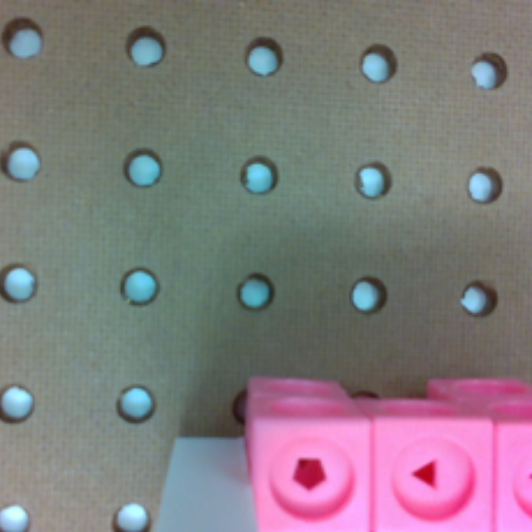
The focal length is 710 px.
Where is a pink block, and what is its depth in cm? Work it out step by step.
Location: (433, 445)
Opposite edges: (373, 469), (491, 469)
Span in the image = 491 − 373 = 118 px
Physical span ≈ 2.0 cm
Distance from the camera = focal length × physical span / span in the image = 710 × 2.0 / 118 = 12.0 cm
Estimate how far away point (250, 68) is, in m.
0.15
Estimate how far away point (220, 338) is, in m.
0.15
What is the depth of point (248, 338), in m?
0.15
